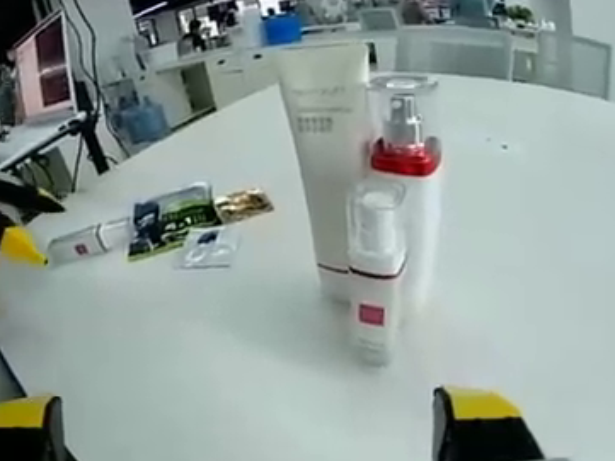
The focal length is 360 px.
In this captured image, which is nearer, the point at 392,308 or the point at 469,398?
the point at 469,398

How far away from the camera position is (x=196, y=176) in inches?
21.15

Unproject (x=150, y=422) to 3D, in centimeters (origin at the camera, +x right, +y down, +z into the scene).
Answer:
(-10.0, 13.0, 19.8)

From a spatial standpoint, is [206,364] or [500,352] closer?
[500,352]

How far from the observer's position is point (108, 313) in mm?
295

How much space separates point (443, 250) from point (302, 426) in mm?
200

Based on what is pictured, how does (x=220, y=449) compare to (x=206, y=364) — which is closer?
(x=220, y=449)

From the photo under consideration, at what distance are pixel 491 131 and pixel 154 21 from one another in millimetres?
5774

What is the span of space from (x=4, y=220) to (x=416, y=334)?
0.367 meters

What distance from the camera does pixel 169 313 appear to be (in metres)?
0.289

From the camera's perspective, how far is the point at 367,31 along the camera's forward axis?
3103 mm

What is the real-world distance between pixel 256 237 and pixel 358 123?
20.5cm

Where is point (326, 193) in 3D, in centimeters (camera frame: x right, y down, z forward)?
(1.2, -2.4, 22.9)

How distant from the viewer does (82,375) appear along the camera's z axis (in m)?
0.232

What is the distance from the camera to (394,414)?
0.631 feet

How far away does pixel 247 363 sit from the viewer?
0.239 m

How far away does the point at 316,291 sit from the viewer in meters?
0.293

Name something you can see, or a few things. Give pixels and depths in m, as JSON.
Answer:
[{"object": "red collar", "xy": [406, 157], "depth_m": 0.185}, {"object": "tall white tube", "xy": [324, 160], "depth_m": 0.217}, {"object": "small white bottle", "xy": [373, 271], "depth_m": 0.179}]
